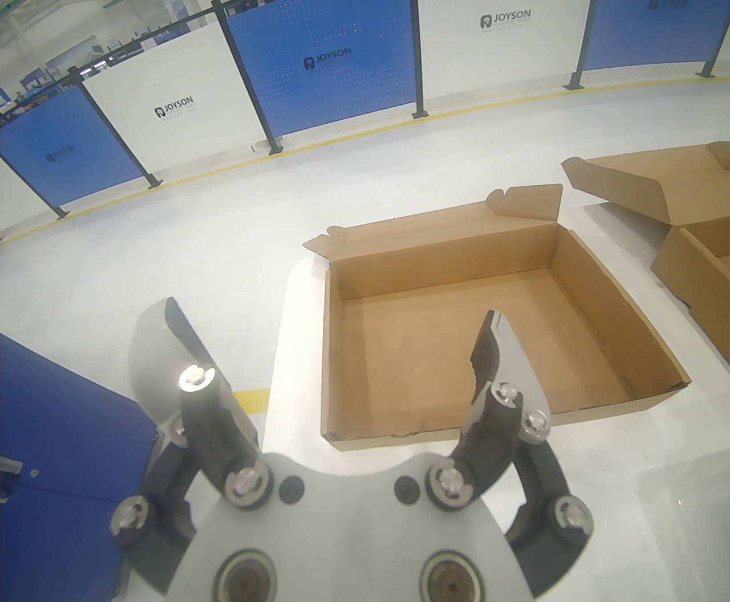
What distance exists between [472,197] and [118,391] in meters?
2.24

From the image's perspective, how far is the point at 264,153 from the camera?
114.61 inches

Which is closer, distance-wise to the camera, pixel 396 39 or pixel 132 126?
pixel 396 39

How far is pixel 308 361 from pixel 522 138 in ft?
8.29

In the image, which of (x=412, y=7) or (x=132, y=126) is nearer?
(x=412, y=7)

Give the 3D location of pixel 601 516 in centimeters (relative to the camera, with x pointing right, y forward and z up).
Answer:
(21.1, 20.8, -18.4)

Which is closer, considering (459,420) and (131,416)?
(459,420)

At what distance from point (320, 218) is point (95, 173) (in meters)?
2.98

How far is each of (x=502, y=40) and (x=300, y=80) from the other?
72.20 inches

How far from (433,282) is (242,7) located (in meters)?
3.03

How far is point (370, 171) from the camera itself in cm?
216.6

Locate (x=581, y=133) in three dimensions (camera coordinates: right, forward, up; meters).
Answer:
(1.713, 1.919, 1.258)

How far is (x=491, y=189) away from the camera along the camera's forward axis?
1.71 meters

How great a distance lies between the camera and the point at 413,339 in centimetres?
35.2

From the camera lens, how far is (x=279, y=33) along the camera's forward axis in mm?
2127

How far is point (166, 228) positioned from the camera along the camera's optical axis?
89.97 inches

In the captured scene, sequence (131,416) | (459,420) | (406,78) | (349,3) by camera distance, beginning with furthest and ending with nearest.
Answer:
(406,78)
(349,3)
(131,416)
(459,420)

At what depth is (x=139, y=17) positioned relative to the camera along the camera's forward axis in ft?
6.86

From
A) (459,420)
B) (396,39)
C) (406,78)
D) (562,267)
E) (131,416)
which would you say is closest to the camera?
(459,420)

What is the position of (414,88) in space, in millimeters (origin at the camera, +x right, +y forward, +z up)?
(578, 2519, 2017)

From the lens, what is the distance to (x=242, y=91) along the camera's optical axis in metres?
2.46

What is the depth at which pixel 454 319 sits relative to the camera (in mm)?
359

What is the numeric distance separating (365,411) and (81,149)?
4104mm
